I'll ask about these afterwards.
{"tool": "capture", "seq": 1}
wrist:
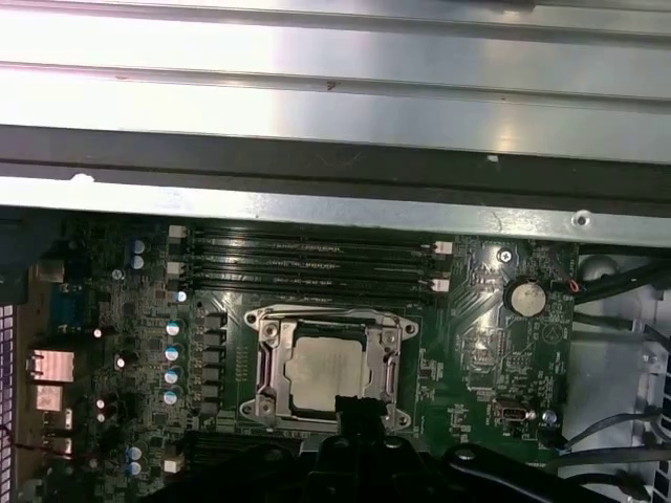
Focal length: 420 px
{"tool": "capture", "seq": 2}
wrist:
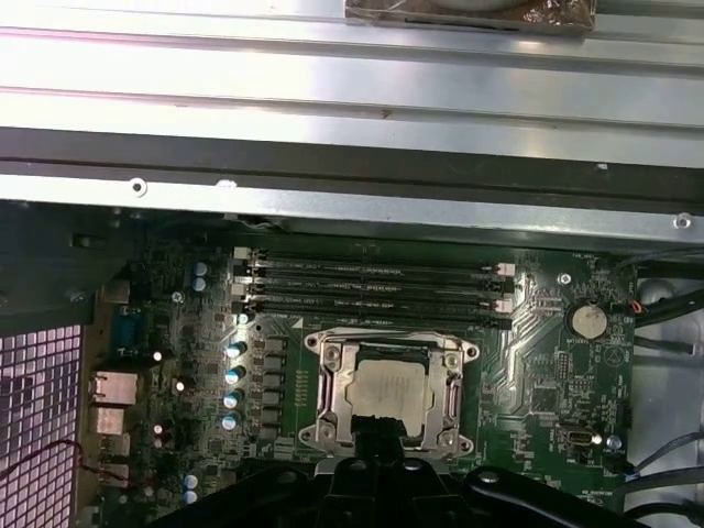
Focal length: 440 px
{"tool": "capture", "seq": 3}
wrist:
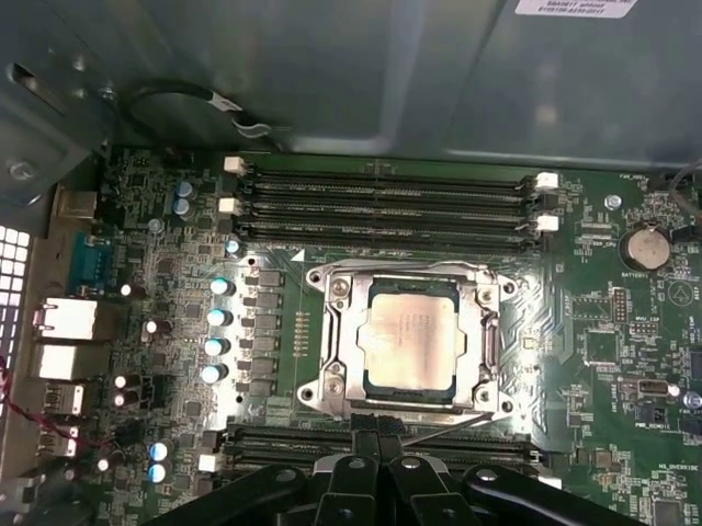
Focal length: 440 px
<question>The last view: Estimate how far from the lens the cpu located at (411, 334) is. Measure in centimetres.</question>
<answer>20.4 cm</answer>
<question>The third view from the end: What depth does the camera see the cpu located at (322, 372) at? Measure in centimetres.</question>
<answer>24.4 cm</answer>
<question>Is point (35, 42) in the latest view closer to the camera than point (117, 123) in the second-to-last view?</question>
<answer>yep</answer>
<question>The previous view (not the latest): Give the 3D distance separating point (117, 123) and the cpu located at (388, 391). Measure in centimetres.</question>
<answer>24.4 cm</answer>
